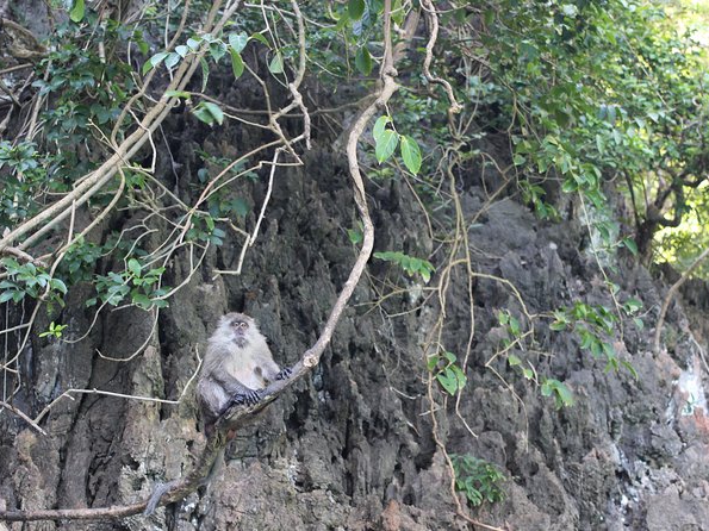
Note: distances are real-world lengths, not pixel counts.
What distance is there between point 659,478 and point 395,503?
10.2ft

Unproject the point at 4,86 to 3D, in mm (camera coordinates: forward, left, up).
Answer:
(8305, 2828, 1448)

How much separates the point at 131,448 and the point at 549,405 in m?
4.06

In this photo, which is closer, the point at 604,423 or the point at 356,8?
the point at 356,8

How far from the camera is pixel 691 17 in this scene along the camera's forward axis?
12.9 m

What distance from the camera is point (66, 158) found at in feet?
24.6

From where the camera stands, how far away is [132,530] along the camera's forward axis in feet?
24.3

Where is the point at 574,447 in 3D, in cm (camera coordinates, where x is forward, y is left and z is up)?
(963, -206, -170)

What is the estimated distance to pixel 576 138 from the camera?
9.65 metres

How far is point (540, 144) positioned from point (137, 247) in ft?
11.2

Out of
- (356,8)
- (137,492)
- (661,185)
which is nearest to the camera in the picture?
(356,8)

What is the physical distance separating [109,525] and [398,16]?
410cm

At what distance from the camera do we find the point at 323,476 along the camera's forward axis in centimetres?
827

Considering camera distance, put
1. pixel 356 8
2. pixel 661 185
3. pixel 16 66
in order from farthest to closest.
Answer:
1. pixel 661 185
2. pixel 16 66
3. pixel 356 8

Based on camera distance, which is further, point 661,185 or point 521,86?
point 661,185

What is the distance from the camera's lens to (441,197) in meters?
10.2

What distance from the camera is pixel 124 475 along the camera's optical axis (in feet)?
24.5

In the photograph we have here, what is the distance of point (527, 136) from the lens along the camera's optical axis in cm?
927

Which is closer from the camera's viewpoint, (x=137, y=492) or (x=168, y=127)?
(x=137, y=492)

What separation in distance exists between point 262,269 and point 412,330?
1583 mm

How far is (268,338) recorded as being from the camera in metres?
8.61

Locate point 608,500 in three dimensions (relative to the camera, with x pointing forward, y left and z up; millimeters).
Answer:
(9578, -2363, -2191)

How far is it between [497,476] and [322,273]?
232cm
